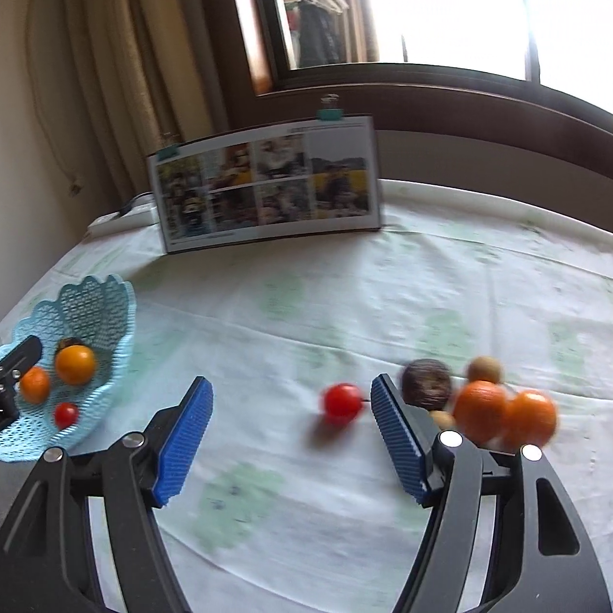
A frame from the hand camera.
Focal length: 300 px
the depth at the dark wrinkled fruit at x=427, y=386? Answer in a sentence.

The distance from the camera to the dark wrinkled fruit at x=427, y=386 comes out to 16.8 cm.

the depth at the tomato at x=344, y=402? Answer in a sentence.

The distance from the camera to the tomato at x=344, y=402 comes out to 17.3 cm.

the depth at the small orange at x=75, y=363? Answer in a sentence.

The distance from the camera to the small orange at x=75, y=363 comes out to 21.7 cm.

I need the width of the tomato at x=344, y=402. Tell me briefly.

For the tomato at x=344, y=402, the width is 2.5 cm.

